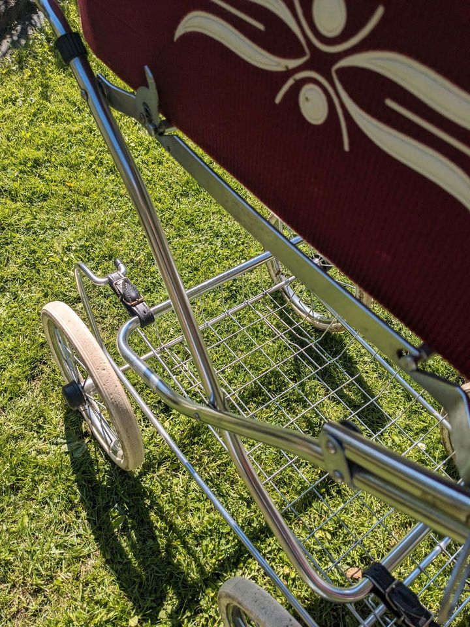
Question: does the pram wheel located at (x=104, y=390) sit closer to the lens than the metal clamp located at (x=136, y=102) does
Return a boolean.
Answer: False

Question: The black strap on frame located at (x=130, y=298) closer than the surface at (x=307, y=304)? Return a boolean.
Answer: True

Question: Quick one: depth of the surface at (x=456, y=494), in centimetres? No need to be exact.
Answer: ~71 centimetres.

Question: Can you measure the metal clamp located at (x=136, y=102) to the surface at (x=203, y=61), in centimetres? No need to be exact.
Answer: ~13 centimetres.

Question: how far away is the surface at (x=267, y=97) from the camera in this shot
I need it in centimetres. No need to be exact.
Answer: ~77 centimetres.

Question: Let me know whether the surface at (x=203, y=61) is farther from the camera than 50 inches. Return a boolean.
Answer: False

